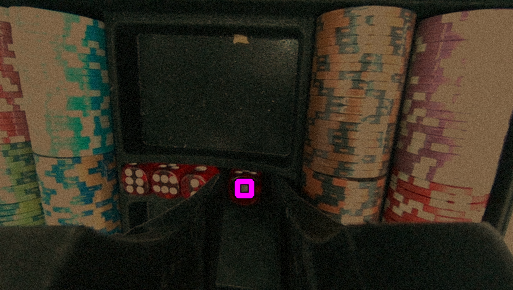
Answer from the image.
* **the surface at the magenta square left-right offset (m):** left: 0.002
